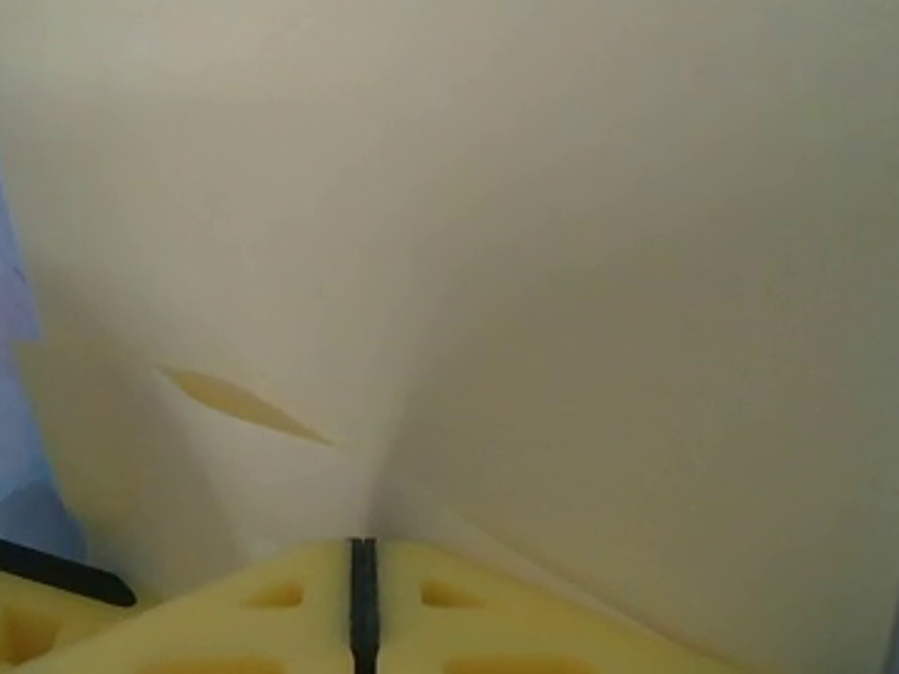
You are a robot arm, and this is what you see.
* **the paper at (503, 31) sideways correction:** Right by 0.9cm.
